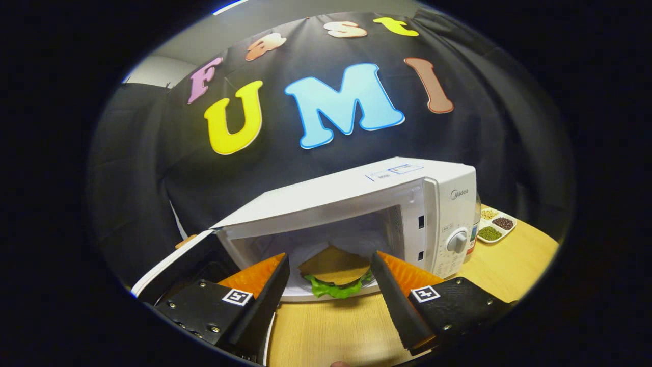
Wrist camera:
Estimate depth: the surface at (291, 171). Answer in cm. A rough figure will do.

roughly 56 centimetres

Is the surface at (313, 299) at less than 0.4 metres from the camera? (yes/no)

yes

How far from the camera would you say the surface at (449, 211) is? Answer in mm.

roughly 162 millimetres

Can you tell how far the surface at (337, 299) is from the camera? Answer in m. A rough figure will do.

roughly 0.26 metres

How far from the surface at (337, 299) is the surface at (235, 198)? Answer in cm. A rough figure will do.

roughly 56 centimetres

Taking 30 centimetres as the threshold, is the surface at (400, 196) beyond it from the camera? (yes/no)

no

